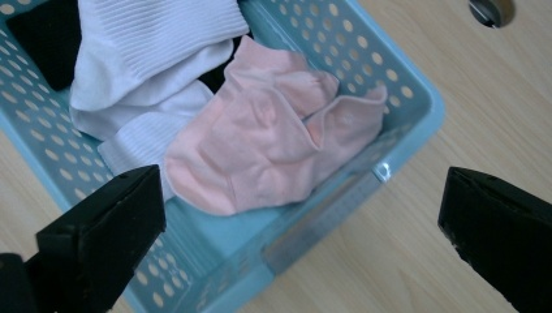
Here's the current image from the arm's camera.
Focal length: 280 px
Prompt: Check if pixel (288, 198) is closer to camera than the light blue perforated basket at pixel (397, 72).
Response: no

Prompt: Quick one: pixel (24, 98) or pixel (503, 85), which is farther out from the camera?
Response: pixel (503, 85)

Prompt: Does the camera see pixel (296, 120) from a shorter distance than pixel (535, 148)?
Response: yes

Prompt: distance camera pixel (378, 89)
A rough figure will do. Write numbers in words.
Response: twenty-one centimetres

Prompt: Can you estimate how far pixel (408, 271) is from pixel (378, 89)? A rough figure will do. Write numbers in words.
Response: fifteen centimetres

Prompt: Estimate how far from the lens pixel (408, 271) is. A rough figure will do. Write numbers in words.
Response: twenty-four centimetres

